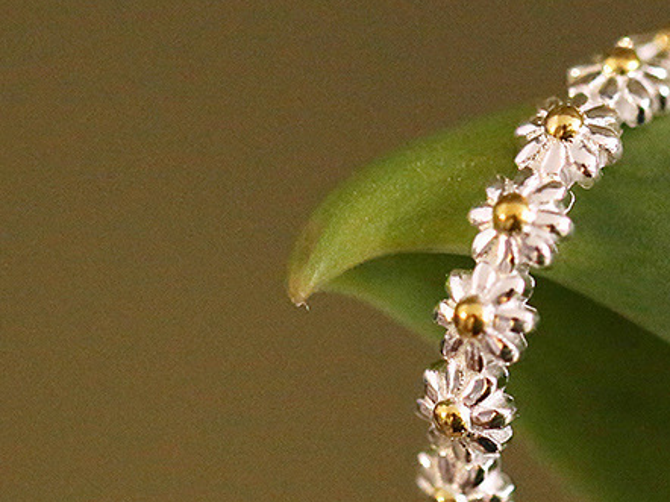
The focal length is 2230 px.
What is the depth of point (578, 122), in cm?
7.2
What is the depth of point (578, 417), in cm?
7.8
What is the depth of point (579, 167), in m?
0.071
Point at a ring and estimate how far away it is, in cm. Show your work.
Position in the image: (526, 247)
Endpoints: (431, 498), (654, 34)
Size in the image = √((654 - 431)² + (498 - 34)²) = 515 px
Physical size ≈ 1.7 cm
Depth = focal length · physical size / size in the image = 2230 · 1.7 / 515 = 7.4 cm
